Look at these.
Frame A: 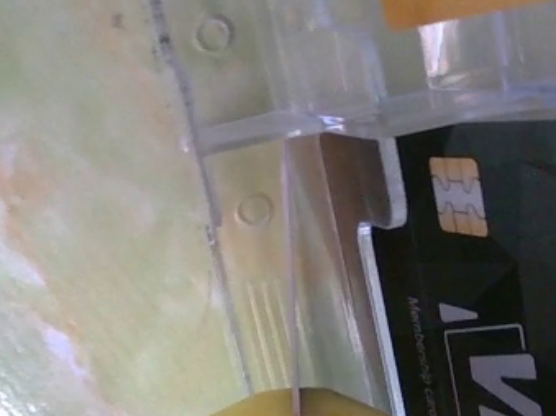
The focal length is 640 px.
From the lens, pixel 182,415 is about 0.145 m away.
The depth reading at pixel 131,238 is 0.135 m.
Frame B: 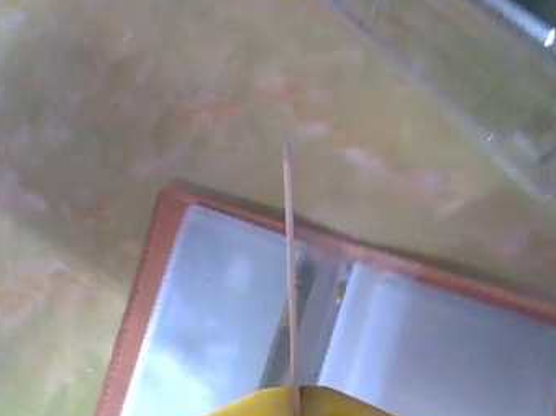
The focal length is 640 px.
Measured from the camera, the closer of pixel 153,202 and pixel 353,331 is pixel 353,331.
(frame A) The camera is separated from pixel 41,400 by 0.141 m.
